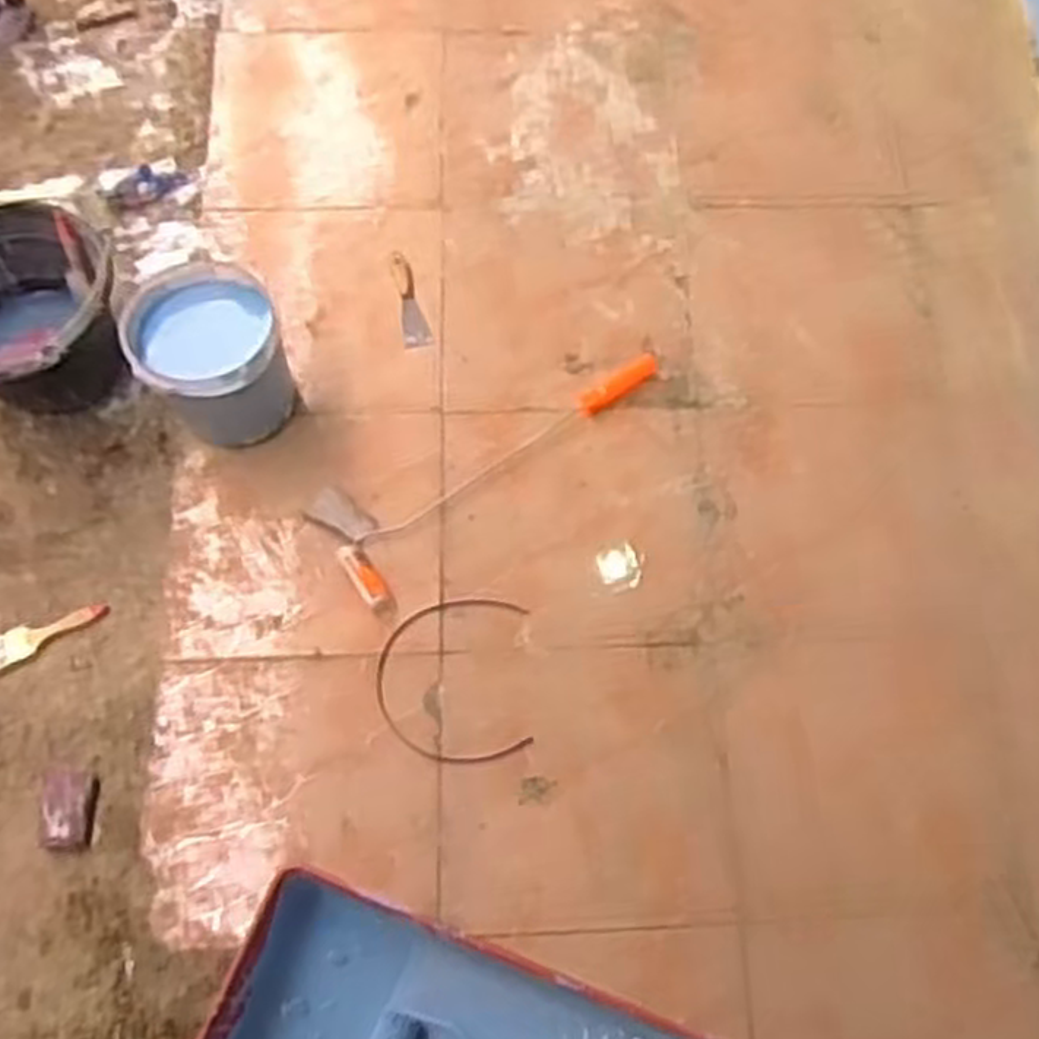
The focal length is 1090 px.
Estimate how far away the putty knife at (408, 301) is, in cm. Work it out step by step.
Opposite edges: (400, 253), (418, 348)
True size across the view ≈ 15.8 cm
Apparent size = √((418 - 400)² + (348 - 253)²) = 97 px
Depth = focal length × true size / apparent size = 1090 × 15.8 / 97 = 177.5 cm
